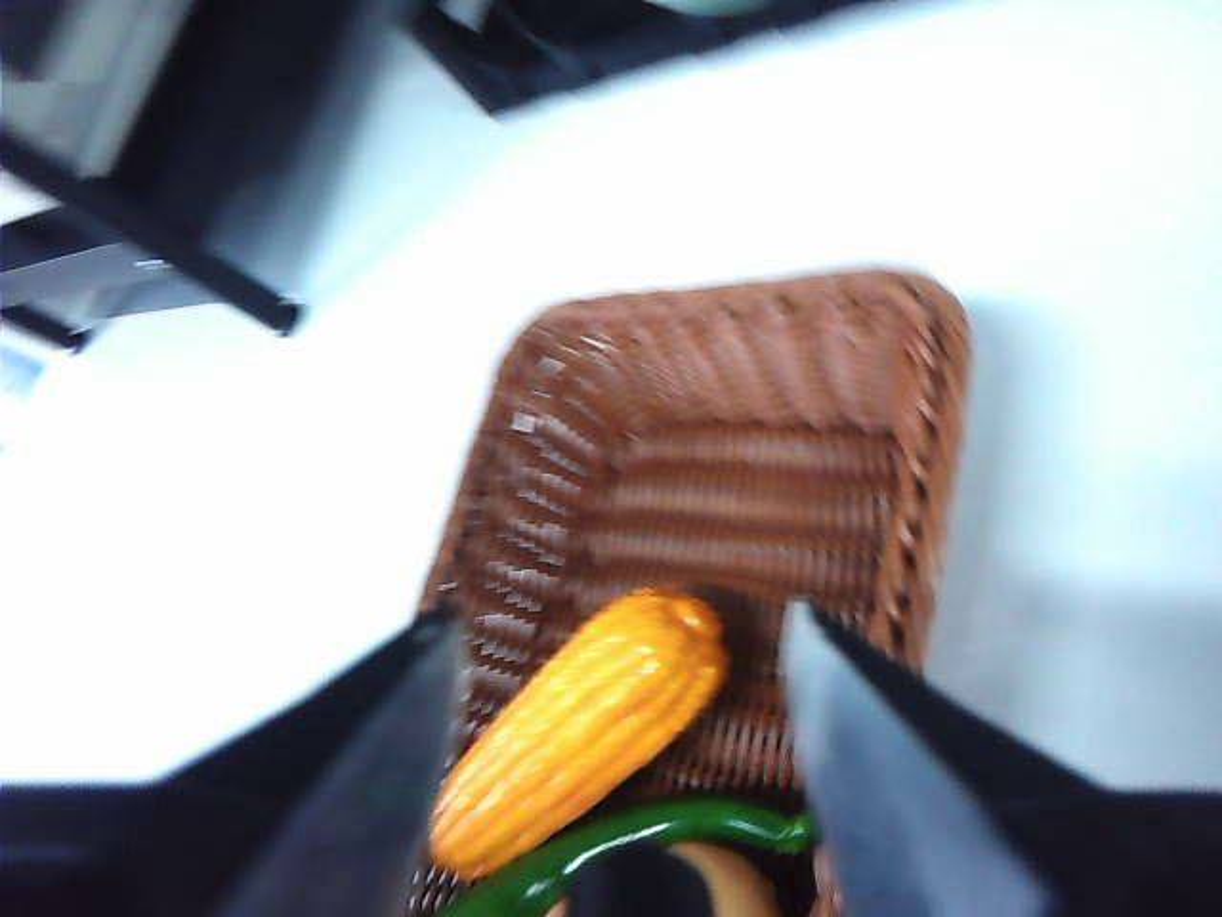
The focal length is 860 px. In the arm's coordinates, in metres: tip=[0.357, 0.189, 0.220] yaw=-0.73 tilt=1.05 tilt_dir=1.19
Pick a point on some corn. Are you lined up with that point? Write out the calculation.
Corn: at (634, 677)
Going straight down, the gripper lands at: (948, 856)
Error right in the picture ~ -0.074 m
Error up in the picture ~ 0.049 m
Picture right, in the arm's axes = (cos(yaw), sin(yaw)) = (cos(-0.73), sin(-0.73)) = (0.745, -0.667)
Picture up, in the arm's axes = (-sin(yaw), cos(yaw)) = (0.667, 0.745)
Move = error right * picture right + error up * picture up = -0.074 * (0.745, -0.667) + 0.049 * (0.667, 0.745) = (-0.022, 0.086) m
Target = tip + move = (0.357, 0.189) + (-0.022, 0.086) = (0.335, 0.275) m
Distance to move = sqrt((-0.022)**2 + 0.086**2) = 0.089 m
Lined up (within 0.02 m)? 0.089 >= 0.02, so no
